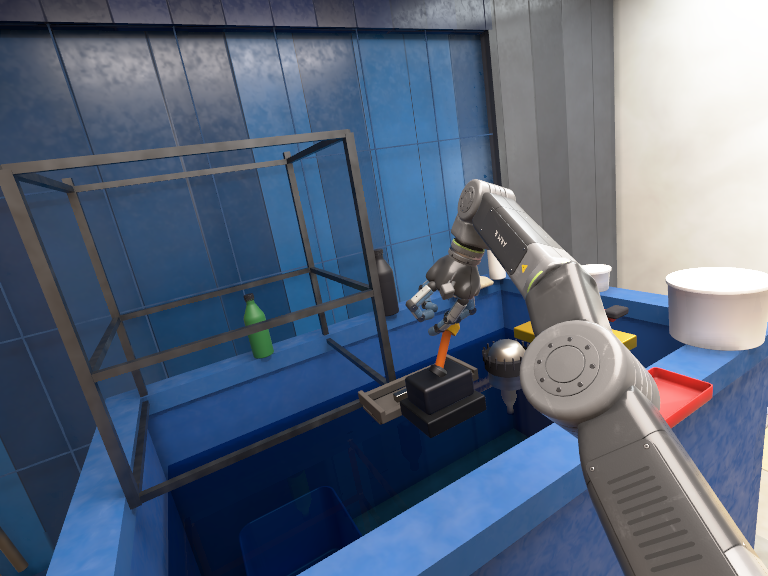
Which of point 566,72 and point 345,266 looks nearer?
point 345,266

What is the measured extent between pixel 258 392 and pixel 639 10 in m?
3.20

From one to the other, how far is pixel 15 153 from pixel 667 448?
2020mm

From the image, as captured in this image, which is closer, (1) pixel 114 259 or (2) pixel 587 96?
(1) pixel 114 259

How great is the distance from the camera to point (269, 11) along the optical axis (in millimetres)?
1695

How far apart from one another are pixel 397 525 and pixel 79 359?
2.023 feet

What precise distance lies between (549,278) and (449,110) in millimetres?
2104

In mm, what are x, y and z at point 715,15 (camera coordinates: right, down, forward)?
(1863, -1531, 2237)

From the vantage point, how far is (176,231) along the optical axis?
5.660ft

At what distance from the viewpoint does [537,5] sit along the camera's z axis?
7.773ft

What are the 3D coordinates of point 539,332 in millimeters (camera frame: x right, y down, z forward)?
(165, 47, 423)

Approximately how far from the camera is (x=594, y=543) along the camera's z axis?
0.79 m

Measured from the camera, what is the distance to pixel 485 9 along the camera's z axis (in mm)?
2202

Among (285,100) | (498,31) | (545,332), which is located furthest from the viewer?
(498,31)

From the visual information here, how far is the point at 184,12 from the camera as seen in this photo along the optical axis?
5.098 ft

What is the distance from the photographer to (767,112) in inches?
84.91

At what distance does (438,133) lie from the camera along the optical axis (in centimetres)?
227.3

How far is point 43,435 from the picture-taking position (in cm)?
161.1

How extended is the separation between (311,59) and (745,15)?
2.32 meters

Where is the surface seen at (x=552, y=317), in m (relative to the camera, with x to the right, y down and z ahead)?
(0.178, 0.031, 0.421)

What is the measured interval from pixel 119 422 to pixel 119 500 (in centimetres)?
37.2

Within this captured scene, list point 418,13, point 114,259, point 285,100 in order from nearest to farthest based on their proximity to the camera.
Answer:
point 114,259
point 285,100
point 418,13

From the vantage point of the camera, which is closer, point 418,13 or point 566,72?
point 418,13
